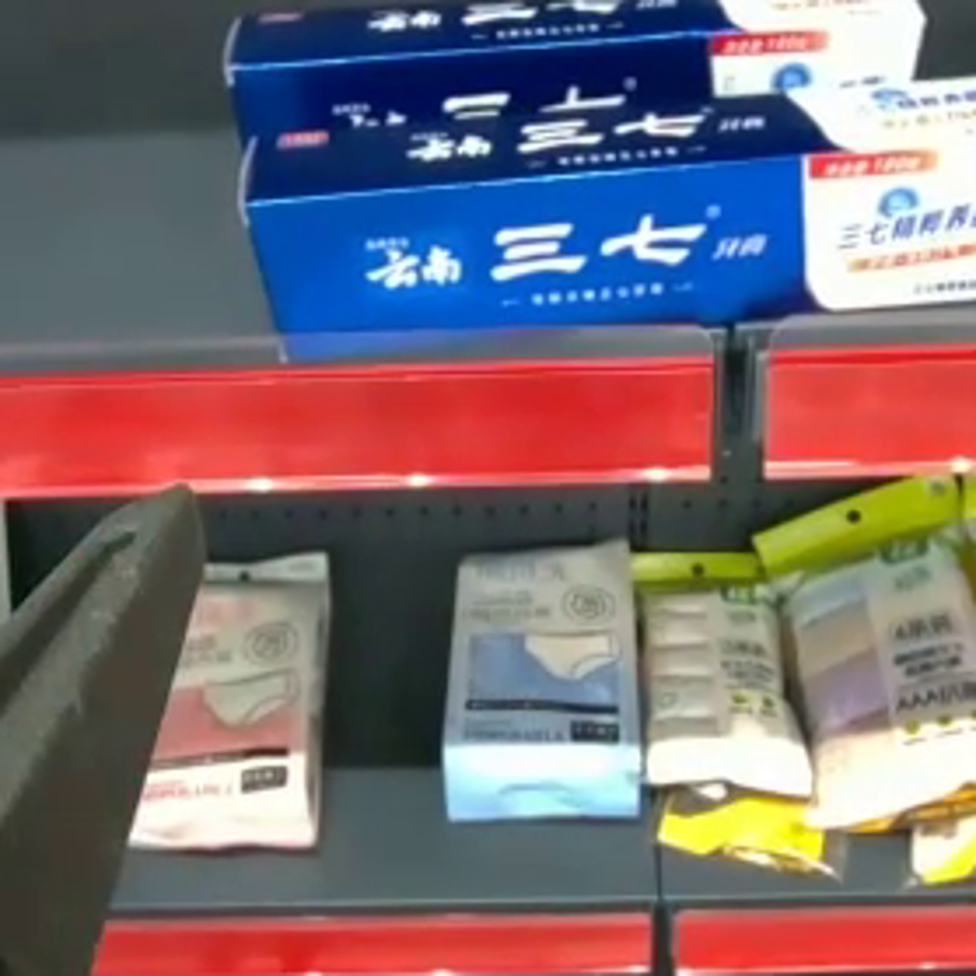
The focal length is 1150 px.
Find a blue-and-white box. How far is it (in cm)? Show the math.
Location: (806, 201)
Edges: (641, 108), (659, 321)
Size in pixels = sqrt((659 - 641)^2 + (321 - 108)^2) = 214 px
Real size: about 5.7 cm
Distance from the camera = focal length * real size / size in pixels = 1150 * 5.7 / 214 = 30.6 cm
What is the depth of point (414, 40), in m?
0.35
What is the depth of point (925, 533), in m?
0.72
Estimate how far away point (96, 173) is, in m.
0.41
